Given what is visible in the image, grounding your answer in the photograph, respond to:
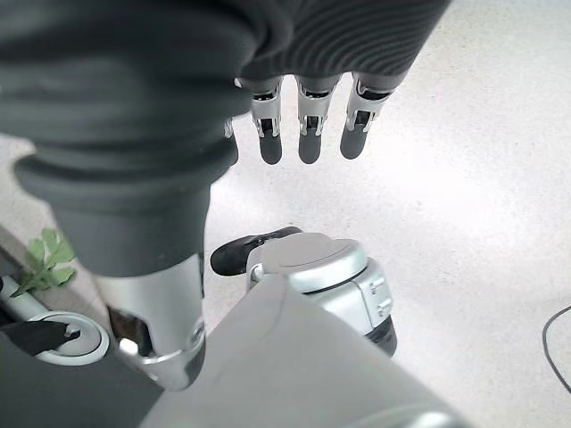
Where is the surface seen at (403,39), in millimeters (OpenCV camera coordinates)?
(38, -54, 82)

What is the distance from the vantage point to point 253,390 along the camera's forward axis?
0.12 m

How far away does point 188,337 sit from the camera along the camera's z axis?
0.08m

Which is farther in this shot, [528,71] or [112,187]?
[528,71]

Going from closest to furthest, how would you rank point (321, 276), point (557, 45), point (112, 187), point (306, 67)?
1. point (112, 187)
2. point (306, 67)
3. point (321, 276)
4. point (557, 45)

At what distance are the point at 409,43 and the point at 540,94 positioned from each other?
613mm

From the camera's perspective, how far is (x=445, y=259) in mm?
501

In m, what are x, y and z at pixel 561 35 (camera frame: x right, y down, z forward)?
(0.513, -0.343, 0.483)

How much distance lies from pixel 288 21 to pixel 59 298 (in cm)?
69.7

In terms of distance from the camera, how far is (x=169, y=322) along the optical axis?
0.07 m

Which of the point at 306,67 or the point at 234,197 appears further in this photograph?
the point at 234,197

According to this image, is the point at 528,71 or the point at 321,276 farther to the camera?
the point at 528,71

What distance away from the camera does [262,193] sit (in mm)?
547

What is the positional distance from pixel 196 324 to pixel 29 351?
0.50 meters

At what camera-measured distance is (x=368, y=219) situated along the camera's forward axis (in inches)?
20.42

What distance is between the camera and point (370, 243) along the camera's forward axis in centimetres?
51.6

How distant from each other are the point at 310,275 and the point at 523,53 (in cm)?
61.1

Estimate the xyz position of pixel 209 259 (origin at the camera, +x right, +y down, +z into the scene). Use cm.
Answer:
(-12.2, 6.2, 55.0)

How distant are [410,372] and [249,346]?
0.48m

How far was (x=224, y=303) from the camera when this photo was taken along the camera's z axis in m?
0.54

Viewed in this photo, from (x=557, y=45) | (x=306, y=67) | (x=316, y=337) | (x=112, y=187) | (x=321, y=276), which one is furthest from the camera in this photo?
(x=557, y=45)

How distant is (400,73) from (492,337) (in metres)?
0.56

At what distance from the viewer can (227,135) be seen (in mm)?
66
